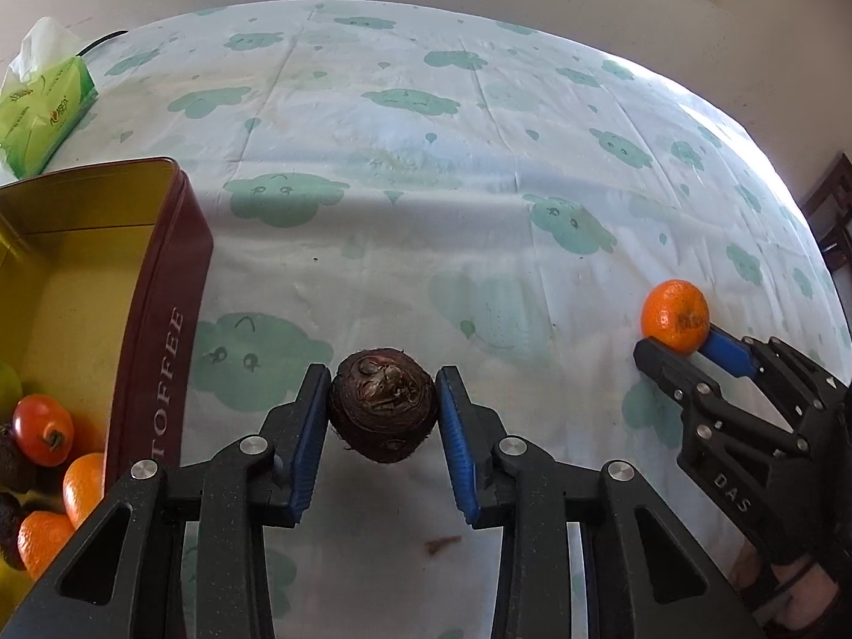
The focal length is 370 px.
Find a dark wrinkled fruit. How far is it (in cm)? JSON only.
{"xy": [384, 407], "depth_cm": 10.0}
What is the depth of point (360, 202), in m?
0.19
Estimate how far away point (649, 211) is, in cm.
21.1
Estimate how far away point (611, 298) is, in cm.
17.7
